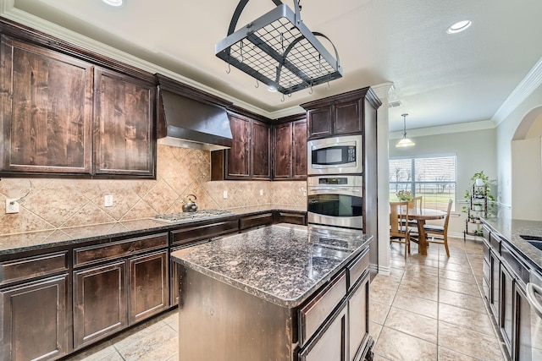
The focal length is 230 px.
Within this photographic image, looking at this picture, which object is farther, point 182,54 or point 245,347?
point 182,54

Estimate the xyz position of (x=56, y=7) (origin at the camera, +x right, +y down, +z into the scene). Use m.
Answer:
(-1.72, -1.39, 1.85)

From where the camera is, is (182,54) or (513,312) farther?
(182,54)

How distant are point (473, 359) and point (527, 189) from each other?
3608mm

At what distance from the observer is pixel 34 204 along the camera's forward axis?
204cm

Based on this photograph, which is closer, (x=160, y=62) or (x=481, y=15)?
(x=481, y=15)

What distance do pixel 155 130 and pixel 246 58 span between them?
1841 millimetres

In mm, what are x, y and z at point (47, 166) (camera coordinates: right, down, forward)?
(-1867, -120, 1920)

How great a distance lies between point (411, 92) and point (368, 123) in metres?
1.16

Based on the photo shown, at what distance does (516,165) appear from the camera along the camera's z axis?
3.98m

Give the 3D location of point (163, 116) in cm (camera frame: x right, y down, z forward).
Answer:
(-120, -72, 258)

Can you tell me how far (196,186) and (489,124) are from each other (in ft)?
21.4

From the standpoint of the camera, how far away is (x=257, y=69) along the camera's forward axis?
4.37ft

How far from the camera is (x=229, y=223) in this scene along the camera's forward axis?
3.07m

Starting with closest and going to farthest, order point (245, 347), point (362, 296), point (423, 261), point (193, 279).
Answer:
point (245, 347) < point (193, 279) < point (362, 296) < point (423, 261)

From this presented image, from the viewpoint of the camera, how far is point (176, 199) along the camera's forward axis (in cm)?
313

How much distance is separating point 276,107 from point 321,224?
2.40 meters

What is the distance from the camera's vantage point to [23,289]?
1.59 m

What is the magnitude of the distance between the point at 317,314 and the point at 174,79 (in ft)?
9.17

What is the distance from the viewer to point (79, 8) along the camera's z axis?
1.88 metres

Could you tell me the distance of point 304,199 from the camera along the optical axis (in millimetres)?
4332

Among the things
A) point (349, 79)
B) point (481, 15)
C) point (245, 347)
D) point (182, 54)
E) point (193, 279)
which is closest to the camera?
point (245, 347)

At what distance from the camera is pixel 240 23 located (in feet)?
6.96
